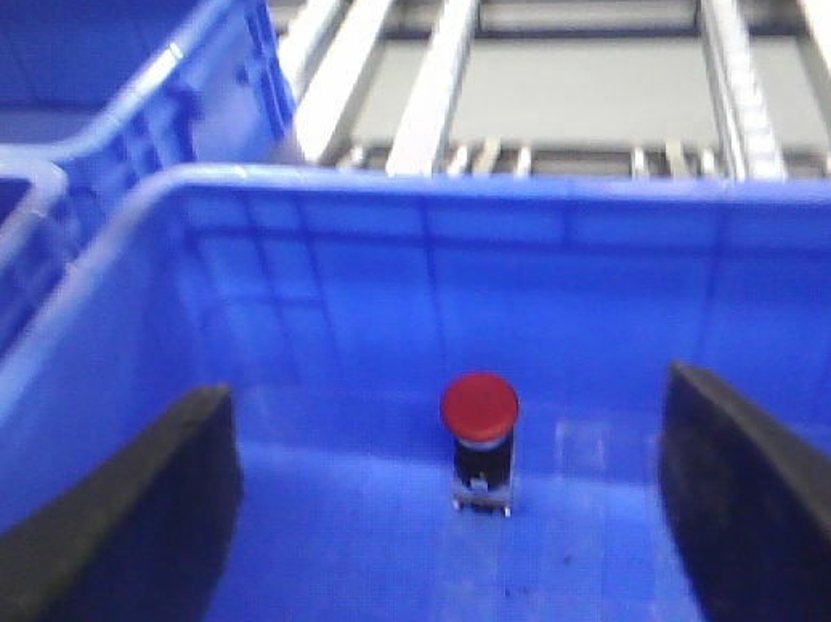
How wide is the red button, so I know how far to open the claw?
[A] 3.6 centimeters [B] 1.7 centimeters [C] 2.5 centimeters
[A] 3.6 centimeters
Work out how far the crate at (334, 294) is from the camera's viewpoint.
[A] 86.0 centimeters [B] 41.8 centimeters [C] 20.3 centimeters [D] 9.9 centimeters
[B] 41.8 centimeters
Estimate how far the crate at (334, 294) lies from the red button at (480, 401) in the physical scene.
[A] 6.8 centimeters [B] 10.0 centimeters
[B] 10.0 centimeters
